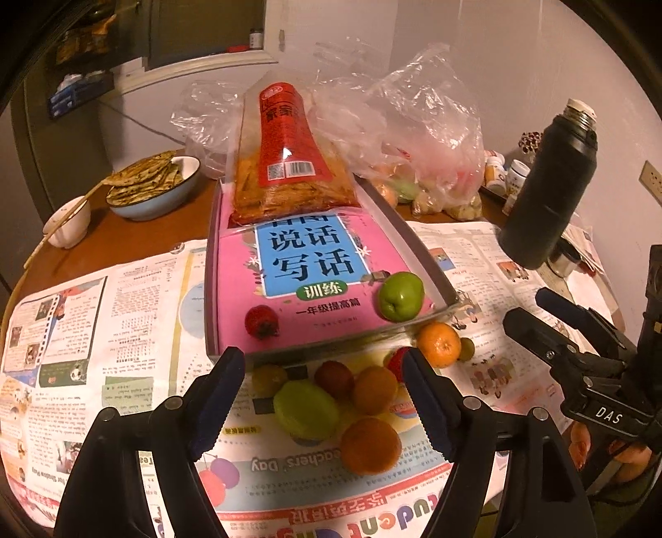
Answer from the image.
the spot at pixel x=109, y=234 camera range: 0.30 m
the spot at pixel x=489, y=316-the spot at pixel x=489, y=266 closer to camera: the spot at pixel x=489, y=316
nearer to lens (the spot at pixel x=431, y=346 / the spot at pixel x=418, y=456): the spot at pixel x=418, y=456
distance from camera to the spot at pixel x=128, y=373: 0.18 m
